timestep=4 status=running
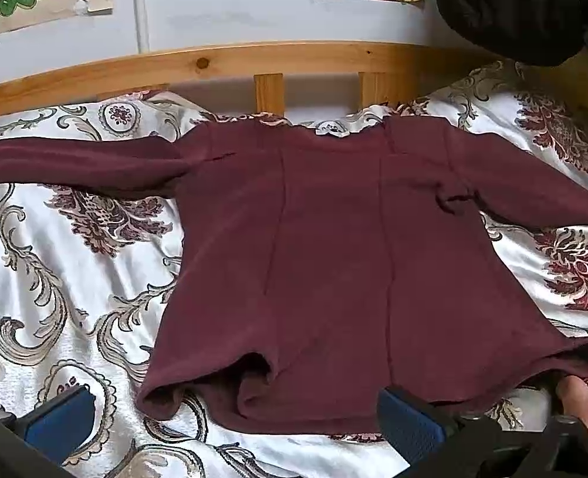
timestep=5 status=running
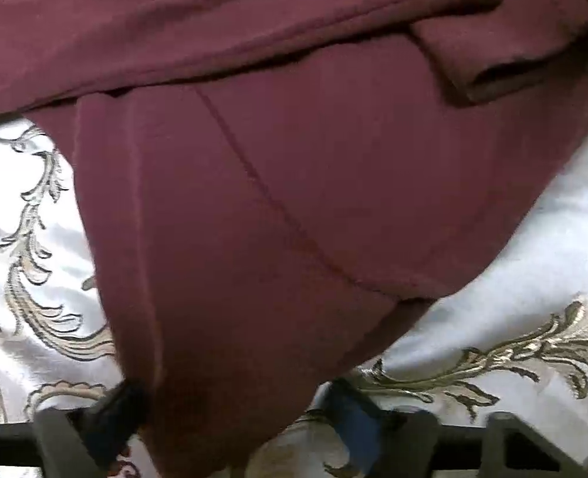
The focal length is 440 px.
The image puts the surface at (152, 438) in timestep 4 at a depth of 9.1 inches.
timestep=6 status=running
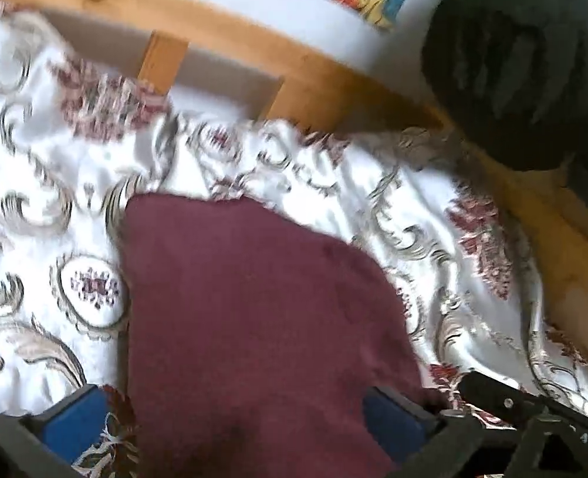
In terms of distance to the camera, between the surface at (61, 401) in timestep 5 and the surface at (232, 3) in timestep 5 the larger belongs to the surface at (232, 3) in timestep 5.
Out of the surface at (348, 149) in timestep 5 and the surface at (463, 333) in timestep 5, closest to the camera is the surface at (463, 333) in timestep 5.
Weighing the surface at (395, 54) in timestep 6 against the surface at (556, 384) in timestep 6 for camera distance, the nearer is the surface at (556, 384) in timestep 6.
